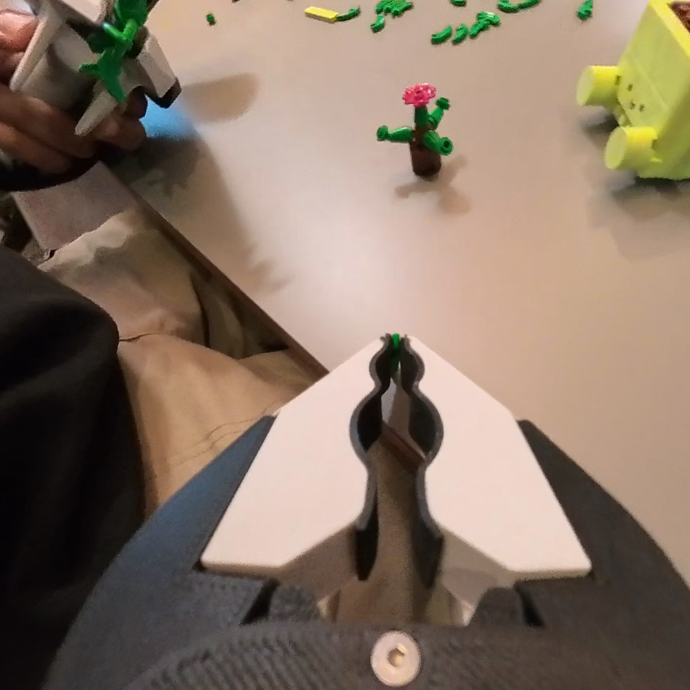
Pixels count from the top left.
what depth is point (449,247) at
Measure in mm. approx. 187 millimeters
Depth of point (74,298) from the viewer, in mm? approx. 222 millimeters
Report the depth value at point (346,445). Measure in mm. approx. 86 millimeters
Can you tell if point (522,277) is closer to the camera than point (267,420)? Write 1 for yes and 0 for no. 0
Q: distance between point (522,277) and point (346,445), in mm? approx. 122 millimeters
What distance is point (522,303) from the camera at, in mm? approx. 161 millimeters
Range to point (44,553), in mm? approx. 171 millimeters
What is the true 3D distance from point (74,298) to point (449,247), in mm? approx. 183 millimeters
